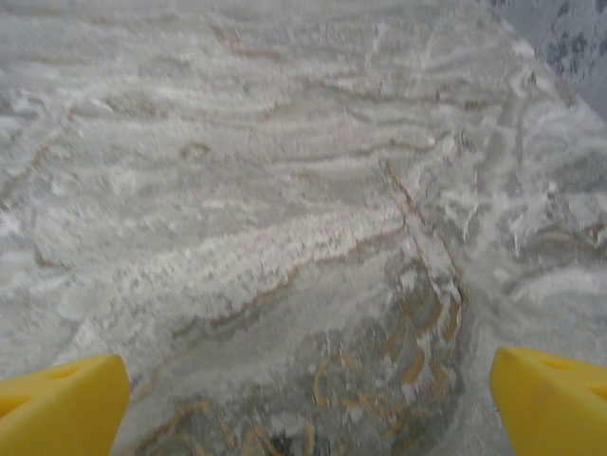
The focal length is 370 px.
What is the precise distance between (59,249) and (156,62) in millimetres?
135

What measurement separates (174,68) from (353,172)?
0.433ft

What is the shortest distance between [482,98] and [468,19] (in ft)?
0.31

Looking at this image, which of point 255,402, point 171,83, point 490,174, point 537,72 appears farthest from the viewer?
point 537,72

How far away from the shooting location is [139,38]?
9.52 inches

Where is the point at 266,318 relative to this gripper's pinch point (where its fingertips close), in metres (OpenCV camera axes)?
(-0.016, -0.001, 0.048)

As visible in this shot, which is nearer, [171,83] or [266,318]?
[266,318]

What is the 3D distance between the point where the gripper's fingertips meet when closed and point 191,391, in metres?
0.06

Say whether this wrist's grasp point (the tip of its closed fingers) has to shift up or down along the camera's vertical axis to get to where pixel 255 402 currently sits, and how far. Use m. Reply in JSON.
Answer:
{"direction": "down", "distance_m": 0.024}

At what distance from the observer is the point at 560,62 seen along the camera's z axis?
31.6 centimetres

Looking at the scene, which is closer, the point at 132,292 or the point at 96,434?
the point at 96,434

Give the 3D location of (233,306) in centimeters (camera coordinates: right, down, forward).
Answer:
(-2.8, 3.0, 14.4)

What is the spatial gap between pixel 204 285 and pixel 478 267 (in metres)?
0.12

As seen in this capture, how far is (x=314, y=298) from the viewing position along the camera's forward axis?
0.15 m

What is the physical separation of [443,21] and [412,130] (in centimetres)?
12.8

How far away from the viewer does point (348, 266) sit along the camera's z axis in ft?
0.51

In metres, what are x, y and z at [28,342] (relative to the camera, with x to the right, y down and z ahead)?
(-0.100, 0.041, 0.132)

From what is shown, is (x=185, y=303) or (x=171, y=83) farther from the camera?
(x=171, y=83)

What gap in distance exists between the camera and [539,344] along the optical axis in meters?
0.14

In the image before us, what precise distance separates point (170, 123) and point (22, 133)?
75 millimetres

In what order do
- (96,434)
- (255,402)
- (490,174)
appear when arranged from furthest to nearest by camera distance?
1. (490,174)
2. (255,402)
3. (96,434)

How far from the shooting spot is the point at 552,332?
143mm

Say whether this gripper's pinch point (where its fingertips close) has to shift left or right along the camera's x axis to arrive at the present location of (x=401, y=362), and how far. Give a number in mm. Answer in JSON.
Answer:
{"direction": "right", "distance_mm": 34}

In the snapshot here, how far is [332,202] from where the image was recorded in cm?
17.4

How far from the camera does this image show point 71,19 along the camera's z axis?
0.823 ft

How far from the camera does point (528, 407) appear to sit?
80 mm

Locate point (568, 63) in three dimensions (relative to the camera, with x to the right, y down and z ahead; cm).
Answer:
(22.2, -13.9, 30.8)
